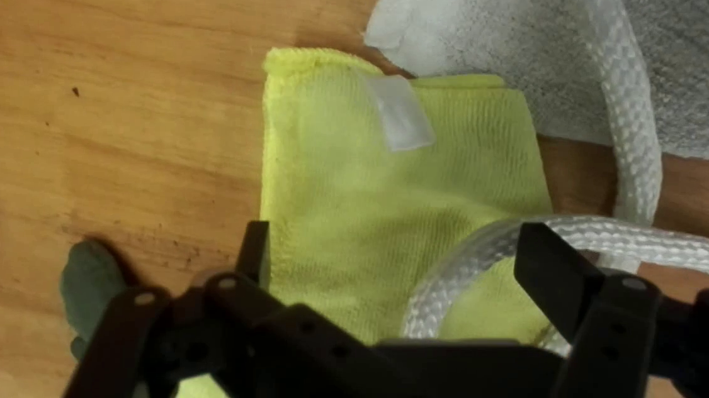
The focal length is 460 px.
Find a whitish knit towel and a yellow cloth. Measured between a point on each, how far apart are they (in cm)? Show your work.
Whitish knit towel: at (472, 16), depth ≈ 17.5 cm
Yellow cloth: at (371, 210), depth ≈ 19.4 cm
Offset across the image ≈ 8.3 cm
Depth offset = 19.4 − 17.5 = 1.9 cm
Straight-line distance = √(offset across the image² + depth offset²) = √(8.3² + 1.9²) = 8.5 cm
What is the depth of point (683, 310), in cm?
11.2
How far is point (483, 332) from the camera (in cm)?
20.2
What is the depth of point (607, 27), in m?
0.150
